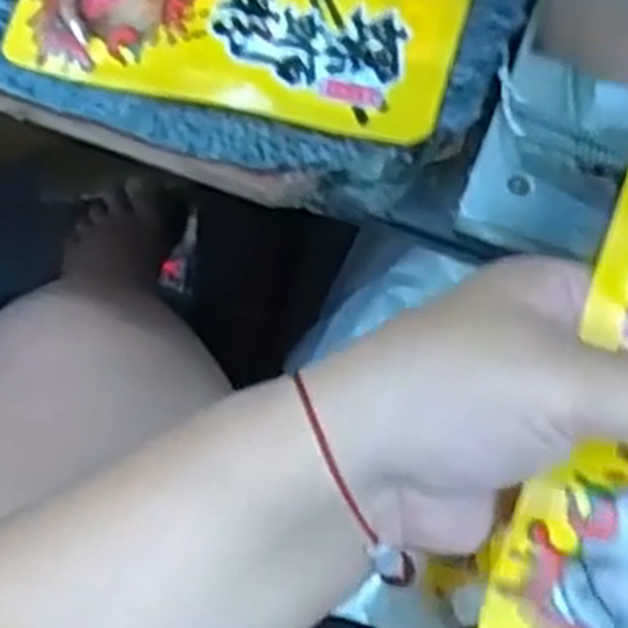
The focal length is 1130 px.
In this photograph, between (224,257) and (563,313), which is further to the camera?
(224,257)

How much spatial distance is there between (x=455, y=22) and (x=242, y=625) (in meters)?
0.24

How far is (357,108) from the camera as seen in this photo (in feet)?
1.36

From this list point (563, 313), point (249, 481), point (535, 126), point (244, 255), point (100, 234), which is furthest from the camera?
point (100, 234)

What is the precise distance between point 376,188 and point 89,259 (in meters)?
0.64

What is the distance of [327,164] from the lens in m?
0.42

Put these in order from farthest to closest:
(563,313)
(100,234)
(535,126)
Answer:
(100,234) → (535,126) → (563,313)

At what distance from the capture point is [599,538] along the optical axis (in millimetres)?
339

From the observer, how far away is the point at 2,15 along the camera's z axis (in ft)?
1.47

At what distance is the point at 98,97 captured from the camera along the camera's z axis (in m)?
0.44

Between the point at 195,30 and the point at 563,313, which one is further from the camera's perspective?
the point at 195,30

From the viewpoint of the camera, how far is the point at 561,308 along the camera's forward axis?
0.35 metres

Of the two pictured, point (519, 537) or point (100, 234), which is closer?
point (519, 537)

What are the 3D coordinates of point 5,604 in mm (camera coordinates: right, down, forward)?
(-87, 81, 327)

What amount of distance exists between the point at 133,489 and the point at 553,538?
12.3 centimetres

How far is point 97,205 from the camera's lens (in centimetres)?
102.7

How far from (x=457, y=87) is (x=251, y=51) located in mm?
80

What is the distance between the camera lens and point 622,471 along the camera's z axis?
13.49 inches

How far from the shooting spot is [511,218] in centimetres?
42.1

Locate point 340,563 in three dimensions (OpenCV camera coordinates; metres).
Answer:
(0.008, 0.071, 0.333)

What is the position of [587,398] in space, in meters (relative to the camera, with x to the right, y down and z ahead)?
(0.076, 0.023, 0.318)

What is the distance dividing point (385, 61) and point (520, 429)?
0.17 metres

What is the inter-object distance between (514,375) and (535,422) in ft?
0.05
